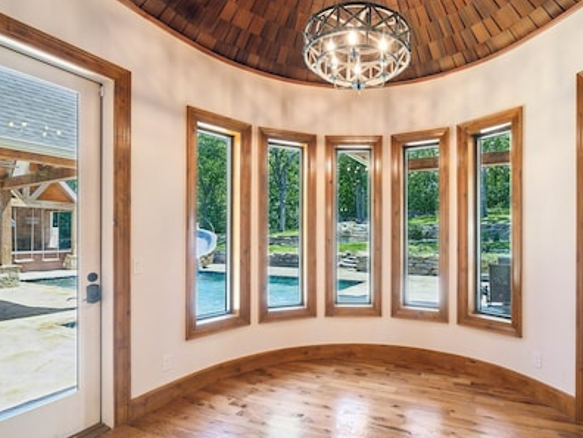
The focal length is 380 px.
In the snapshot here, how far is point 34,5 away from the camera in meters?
2.56

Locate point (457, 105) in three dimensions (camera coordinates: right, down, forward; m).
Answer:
(1.67, -1.13, 3.59)

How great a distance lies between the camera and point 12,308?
2570 millimetres

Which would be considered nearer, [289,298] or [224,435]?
[224,435]

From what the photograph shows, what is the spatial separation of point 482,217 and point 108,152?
3184 millimetres

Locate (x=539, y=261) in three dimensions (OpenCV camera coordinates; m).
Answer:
(2.04, 0.35, 2.79)

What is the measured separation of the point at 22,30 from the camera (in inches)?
98.2

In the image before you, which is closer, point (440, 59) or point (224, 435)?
point (224, 435)

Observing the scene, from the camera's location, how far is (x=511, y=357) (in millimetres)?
2999

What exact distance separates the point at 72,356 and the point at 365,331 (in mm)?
2604

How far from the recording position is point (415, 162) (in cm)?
399

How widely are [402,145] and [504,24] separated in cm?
143

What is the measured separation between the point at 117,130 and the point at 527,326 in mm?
3518

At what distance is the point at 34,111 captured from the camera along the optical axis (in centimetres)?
267

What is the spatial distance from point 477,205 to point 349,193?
1.39 m

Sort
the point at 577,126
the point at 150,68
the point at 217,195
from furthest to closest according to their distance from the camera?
the point at 217,195 > the point at 150,68 > the point at 577,126

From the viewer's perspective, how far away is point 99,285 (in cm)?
289

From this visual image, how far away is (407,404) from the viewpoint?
285 centimetres

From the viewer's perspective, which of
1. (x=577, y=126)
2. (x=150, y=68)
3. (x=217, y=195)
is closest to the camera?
(x=577, y=126)

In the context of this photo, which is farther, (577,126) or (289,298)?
(289,298)

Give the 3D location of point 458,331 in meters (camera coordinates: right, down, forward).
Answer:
(1.68, 1.12, 3.49)

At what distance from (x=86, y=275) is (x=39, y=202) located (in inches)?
21.1

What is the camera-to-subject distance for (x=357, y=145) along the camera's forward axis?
4.18 metres
